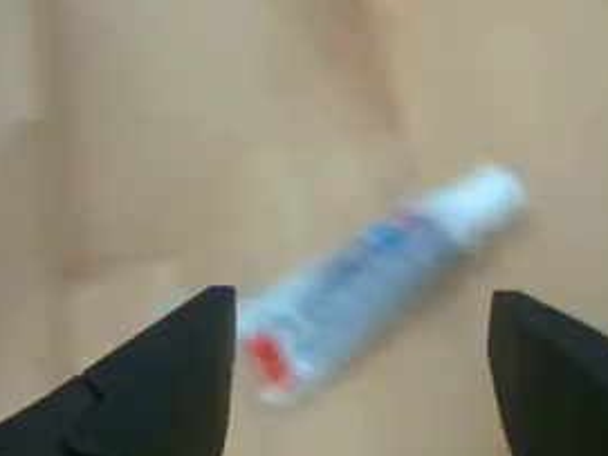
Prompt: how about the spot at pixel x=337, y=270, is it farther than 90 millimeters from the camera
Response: Yes

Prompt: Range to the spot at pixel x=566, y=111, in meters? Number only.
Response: 0.245

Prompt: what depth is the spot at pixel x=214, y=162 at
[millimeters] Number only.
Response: 272

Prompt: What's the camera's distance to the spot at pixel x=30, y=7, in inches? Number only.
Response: 12.8

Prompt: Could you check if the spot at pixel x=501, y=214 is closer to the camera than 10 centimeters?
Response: No

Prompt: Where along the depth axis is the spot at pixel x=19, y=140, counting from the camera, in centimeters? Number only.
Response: 29.9

